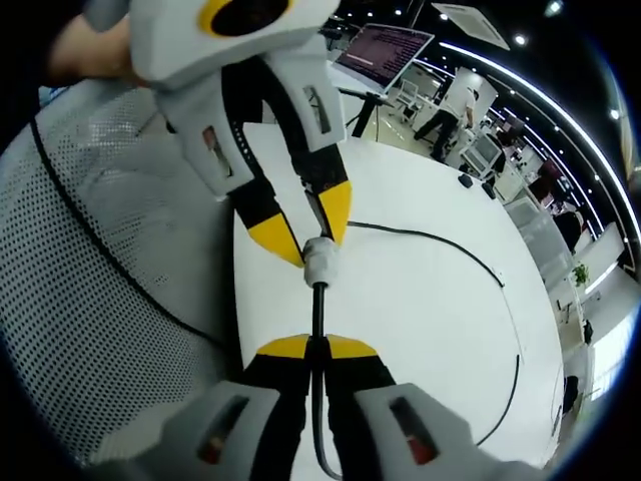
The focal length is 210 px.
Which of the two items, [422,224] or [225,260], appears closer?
[225,260]

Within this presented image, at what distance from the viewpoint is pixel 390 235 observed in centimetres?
34.2

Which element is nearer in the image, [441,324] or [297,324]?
[297,324]

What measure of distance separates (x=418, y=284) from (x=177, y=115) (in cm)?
34.1

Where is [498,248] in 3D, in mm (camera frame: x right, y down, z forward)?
(551, 15, 483)

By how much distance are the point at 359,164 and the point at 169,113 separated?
434mm

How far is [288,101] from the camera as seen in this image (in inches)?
3.28

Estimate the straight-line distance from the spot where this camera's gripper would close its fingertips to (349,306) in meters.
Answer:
0.13

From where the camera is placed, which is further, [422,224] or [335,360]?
[422,224]

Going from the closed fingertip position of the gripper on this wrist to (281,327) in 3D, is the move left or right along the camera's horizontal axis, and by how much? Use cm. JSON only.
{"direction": "left", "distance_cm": 4.5}

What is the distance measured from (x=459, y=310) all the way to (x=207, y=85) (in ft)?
1.35

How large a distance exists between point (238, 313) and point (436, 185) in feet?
1.95

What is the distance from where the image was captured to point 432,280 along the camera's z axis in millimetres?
314

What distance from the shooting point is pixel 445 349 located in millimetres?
245

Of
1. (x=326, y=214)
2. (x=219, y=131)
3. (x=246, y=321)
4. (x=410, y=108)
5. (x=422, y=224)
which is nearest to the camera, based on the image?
(x=219, y=131)

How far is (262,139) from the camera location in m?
0.40

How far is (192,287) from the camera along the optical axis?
193mm

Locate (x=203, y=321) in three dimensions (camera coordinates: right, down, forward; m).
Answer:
(-0.116, 0.078, 0.178)

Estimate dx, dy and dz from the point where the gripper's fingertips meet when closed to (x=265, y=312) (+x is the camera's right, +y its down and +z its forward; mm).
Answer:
(-62, 12, 88)

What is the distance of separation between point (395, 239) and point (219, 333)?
0.959ft

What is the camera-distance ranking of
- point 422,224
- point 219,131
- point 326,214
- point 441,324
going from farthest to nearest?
point 422,224 → point 441,324 → point 326,214 → point 219,131

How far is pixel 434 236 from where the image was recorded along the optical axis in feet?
1.26

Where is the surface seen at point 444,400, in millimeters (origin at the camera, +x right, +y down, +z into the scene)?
(173, 219, 195)

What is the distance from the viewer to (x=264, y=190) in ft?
0.32

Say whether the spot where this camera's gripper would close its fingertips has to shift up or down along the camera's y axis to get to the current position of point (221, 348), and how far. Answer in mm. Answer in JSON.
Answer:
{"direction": "down", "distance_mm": 43}

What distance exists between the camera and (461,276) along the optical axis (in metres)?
0.35

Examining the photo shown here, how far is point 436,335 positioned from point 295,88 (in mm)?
326
